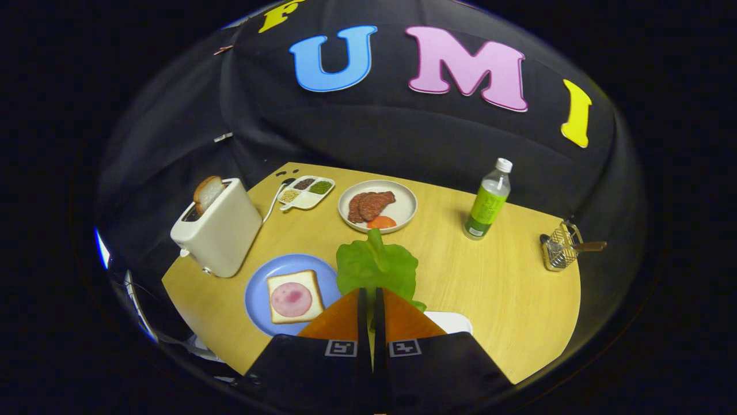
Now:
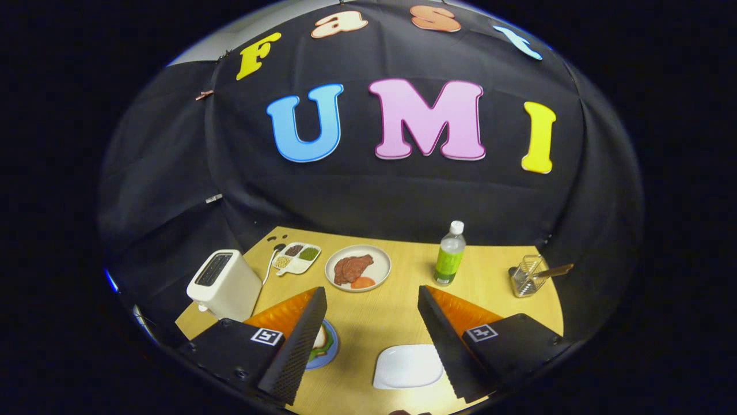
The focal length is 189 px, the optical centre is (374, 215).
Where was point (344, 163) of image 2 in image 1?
[372, 94]
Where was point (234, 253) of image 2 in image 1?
[232, 182]
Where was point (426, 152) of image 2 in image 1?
[465, 92]
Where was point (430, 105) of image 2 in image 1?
[472, 53]
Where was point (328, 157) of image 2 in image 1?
[354, 87]
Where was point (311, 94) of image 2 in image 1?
[340, 33]
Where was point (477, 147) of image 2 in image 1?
[520, 100]
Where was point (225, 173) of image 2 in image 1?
[238, 112]
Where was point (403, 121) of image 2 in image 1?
[442, 61]
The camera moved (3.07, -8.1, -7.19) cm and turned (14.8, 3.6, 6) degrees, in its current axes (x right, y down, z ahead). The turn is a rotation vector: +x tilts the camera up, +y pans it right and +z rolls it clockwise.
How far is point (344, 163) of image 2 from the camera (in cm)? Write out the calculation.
Same point in image 1: (372, 94)
Lens distortion: too large to triangulate
Depth by eye ≈ 62.9 cm
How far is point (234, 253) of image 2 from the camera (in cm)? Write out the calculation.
Same point in image 1: (232, 182)
Lens distortion: too large to triangulate
Depth by eye ≈ 40.4 cm
